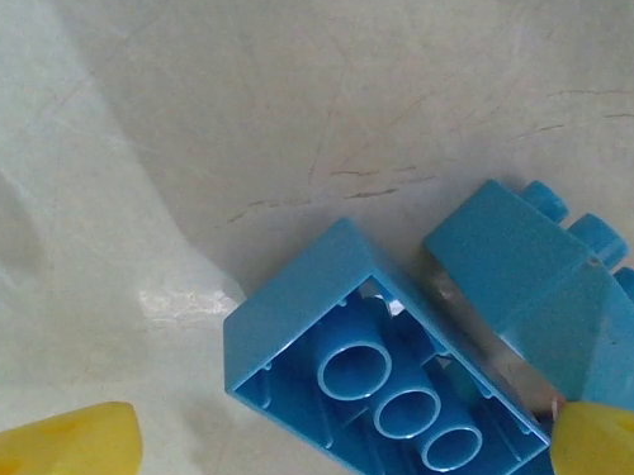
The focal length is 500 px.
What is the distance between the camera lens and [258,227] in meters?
0.094

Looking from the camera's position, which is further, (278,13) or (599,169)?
(599,169)

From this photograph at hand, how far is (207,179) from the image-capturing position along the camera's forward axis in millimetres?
88

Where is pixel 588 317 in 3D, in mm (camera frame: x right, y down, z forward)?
(45, 13, 79)

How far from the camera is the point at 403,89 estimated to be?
0.087 metres

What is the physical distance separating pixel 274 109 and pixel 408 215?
0.110 feet

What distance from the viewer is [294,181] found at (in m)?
0.091

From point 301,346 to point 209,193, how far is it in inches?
1.25

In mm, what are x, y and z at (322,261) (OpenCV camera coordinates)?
(1, 4, 85)

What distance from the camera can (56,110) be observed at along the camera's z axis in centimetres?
7.9

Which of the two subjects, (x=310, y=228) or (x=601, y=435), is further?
(x=310, y=228)

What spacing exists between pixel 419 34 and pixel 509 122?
25 mm

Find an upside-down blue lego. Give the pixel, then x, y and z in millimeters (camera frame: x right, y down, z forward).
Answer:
(388, 397), at (13, 29, 88)

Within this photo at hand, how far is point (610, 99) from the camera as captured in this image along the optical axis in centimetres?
9.5

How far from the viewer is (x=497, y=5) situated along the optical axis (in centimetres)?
8.3

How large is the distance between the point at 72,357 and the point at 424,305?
0.069 m

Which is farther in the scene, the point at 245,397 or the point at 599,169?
the point at 599,169

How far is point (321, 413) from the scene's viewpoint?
0.297 feet
